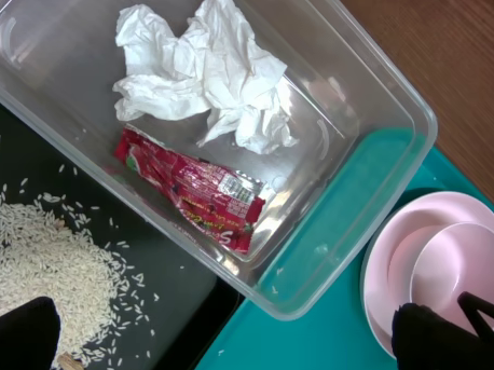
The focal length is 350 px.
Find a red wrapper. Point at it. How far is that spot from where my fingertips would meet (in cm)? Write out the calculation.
Where the fingertips would meet: pixel (224, 317), depth ≈ 9.5 cm
Red wrapper: pixel (210, 192), depth ≈ 30.4 cm
Ahead = object depth - fingertip depth = 30.4 - 9.5 = 20.9 cm
Right of the fingertips ≈ -1.4 cm
Down from the fingertips ≈ -3.5 cm
Distance = sqrt(ahead^2 + right^2 + down^2) = sqrt(20.9^2 + (-1.4)^2 + (-3.5)^2) = 21.2 cm
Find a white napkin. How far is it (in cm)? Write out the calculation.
Location: (199, 72)
Opposite edges: (113, 88), (284, 71)
Size in the image = sqrt((284 - 113)^2 + (88 - 71)^2) = 172 px
Physical size ≈ 13.3 cm
Depth = focal length * physical size / size in the image = 350 * 13.3 / 172 = 27.1 cm
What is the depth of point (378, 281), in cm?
34.8
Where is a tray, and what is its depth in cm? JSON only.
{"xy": [320, 348], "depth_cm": 35.6}
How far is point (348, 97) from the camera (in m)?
0.33
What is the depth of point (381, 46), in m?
0.36
